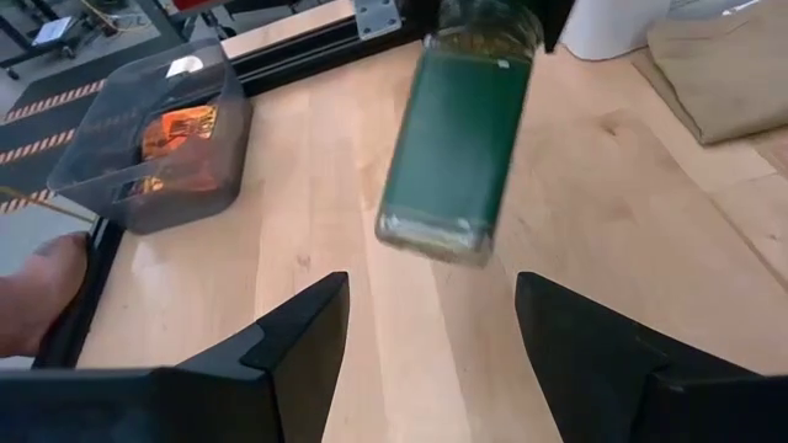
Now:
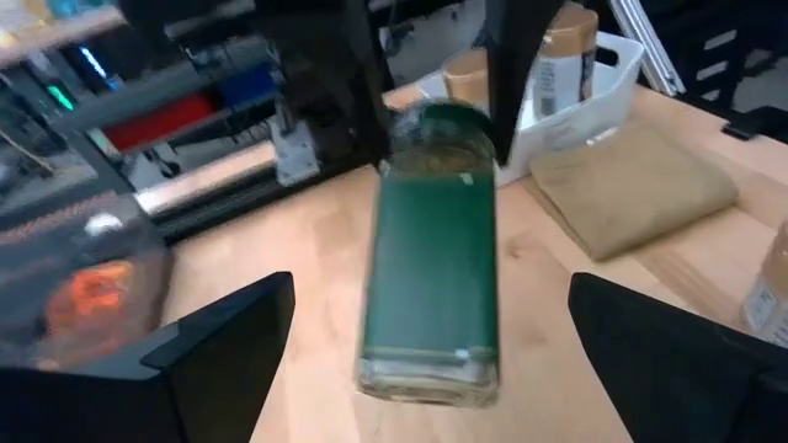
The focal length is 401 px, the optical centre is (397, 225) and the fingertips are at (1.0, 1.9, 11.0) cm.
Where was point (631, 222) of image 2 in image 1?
[751, 109]
